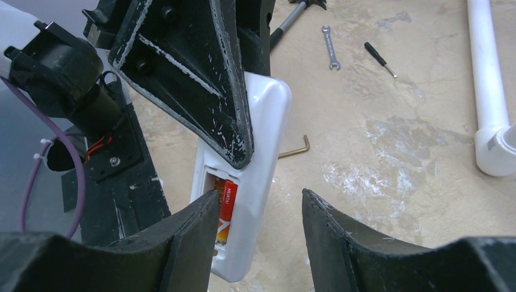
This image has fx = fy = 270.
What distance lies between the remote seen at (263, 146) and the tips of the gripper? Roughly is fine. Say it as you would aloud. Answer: one inch
